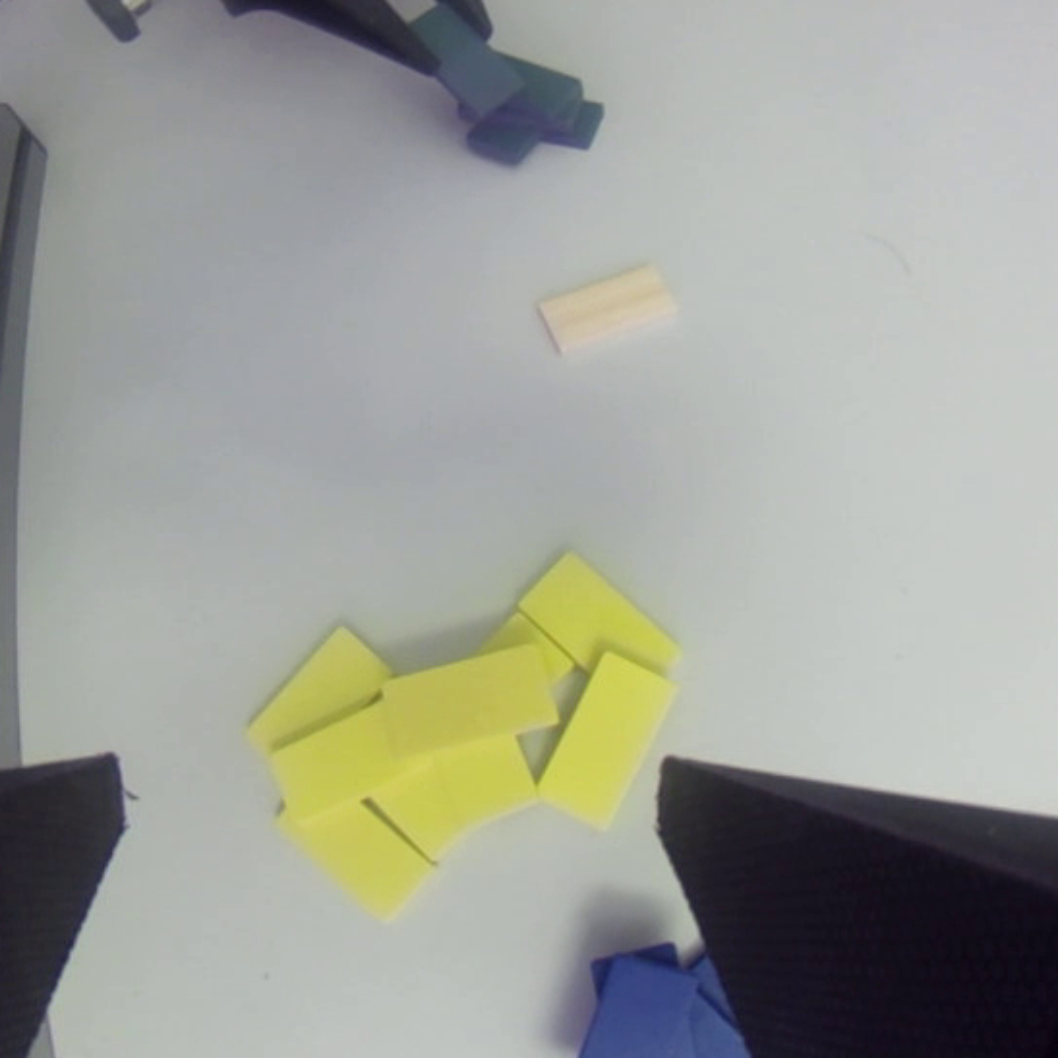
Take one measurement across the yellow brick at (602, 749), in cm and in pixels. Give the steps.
Real size ≈ 4.1 cm
Opposite edges: (571, 812), (643, 667)
Apparent size = sqrt((643 - 571)^2 + (812 - 667)^2) = 162 px
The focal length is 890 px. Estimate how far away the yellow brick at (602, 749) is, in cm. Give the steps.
Distance from the camera = focal length * real size / apparent size = 890 * 4.1 / 162 = 22.5 cm
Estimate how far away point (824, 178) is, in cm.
26.5
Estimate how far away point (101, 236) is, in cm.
33.6
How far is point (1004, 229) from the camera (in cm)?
24.2
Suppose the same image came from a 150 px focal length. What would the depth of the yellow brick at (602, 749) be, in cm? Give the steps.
Distance from the camera = focal length * real size / apparent size = 150 * 4.1 / 162 = 3.8 cm
